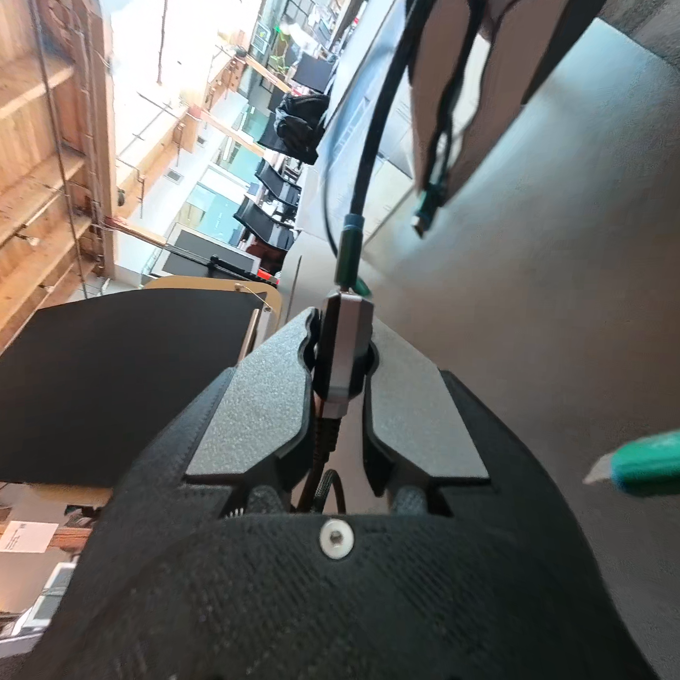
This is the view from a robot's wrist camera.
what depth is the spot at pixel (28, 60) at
3061 millimeters

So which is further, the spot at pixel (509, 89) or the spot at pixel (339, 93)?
the spot at pixel (339, 93)

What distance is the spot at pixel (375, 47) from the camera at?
347 millimeters

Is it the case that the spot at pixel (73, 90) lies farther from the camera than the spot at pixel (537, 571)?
yes

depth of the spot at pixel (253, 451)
69 millimeters

